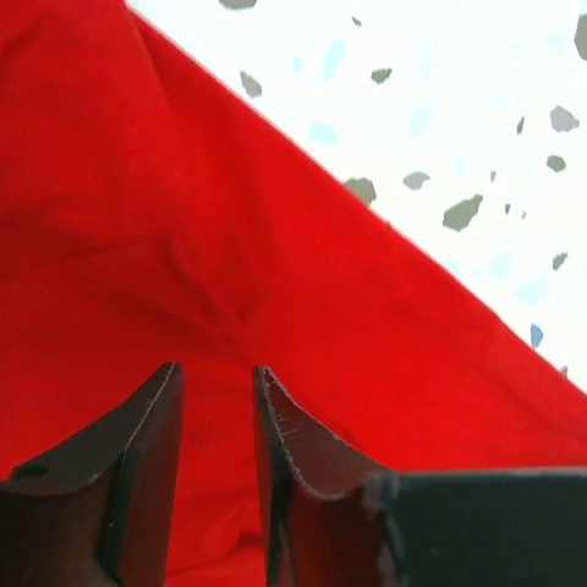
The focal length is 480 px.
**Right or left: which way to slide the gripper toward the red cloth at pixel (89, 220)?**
Left

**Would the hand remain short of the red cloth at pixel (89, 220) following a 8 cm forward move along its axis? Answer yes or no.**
No

